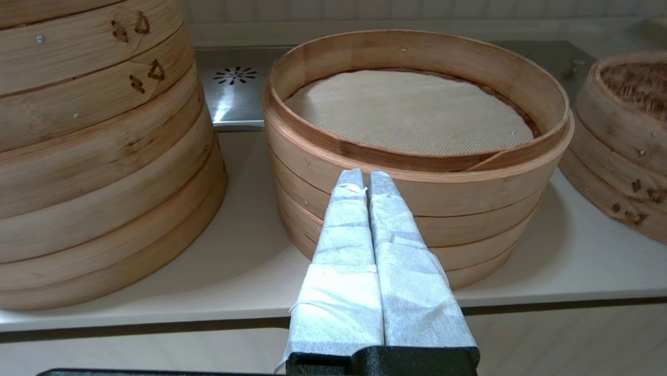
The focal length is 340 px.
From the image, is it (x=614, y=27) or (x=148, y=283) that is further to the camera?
(x=614, y=27)

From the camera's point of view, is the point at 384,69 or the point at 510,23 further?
the point at 510,23

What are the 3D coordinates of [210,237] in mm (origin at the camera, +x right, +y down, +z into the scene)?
(-128, 51, 359)

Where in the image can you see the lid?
[637, 85]

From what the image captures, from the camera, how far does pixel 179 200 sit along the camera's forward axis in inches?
12.48

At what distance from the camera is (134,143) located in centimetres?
25.8

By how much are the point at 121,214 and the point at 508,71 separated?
0.386 m

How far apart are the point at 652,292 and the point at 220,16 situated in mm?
837

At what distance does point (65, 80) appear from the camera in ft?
0.691

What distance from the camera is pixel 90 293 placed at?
295mm

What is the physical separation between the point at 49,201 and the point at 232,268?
0.504ft

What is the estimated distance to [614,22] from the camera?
0.814 metres

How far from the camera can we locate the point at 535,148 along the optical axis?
0.240 meters

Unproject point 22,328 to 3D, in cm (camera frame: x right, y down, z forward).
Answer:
(-26.0, 11.8, 28.6)

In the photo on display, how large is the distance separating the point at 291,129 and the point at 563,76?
1.949ft

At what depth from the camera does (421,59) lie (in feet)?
1.366

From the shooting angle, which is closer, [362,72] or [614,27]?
[362,72]

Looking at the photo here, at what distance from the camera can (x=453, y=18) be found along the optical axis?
2.608 ft

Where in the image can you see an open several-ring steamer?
(471, 210)
